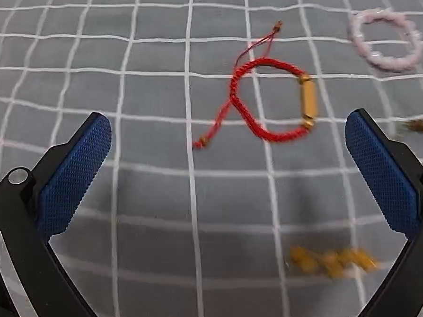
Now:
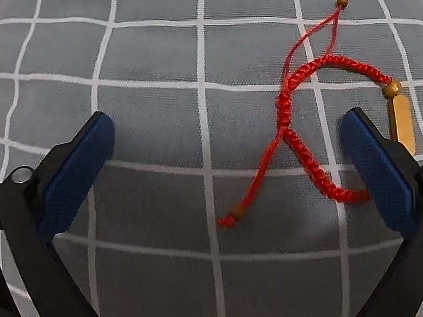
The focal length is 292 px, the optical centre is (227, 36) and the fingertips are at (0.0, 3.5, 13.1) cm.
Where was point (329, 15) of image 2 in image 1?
[267, 35]
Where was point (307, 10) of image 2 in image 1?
[255, 33]
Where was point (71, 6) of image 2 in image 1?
[105, 28]
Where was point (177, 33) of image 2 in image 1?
[173, 46]
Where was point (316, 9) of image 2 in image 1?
[261, 32]
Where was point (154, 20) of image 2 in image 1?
[160, 38]
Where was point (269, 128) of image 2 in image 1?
[225, 98]
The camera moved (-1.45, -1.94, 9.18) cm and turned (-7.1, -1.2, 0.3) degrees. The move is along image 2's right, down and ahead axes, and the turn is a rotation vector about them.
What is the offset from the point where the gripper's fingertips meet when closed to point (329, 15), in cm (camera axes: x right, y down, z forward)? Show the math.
In image 1: (267, 35)
Lens distortion: too large to triangulate
Depth by eye ≈ 14.3 cm
Right of the camera ≈ 5.2 cm
Down from the camera ≈ -1.0 cm
Offset = (right, down, depth) - fingertips = (5.2, -1.0, 14.3) - (0.0, 3.5, 13.1) = (5.2, -4.5, 1.2) cm
Would closing now pinch that exact spot? no
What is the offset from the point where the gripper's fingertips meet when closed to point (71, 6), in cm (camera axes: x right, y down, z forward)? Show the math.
In image 1: (105, 28)
Lens distortion: too large to triangulate
Depth by eye ≈ 14.8 cm
Right of the camera ≈ -8.9 cm
Down from the camera ≈ -1.7 cm
Offset = (right, down, depth) - fingertips = (-8.9, -1.7, 14.8) - (0.0, 3.5, 13.1) = (-8.9, -5.2, 1.7) cm
Would closing now pinch that exact spot? no
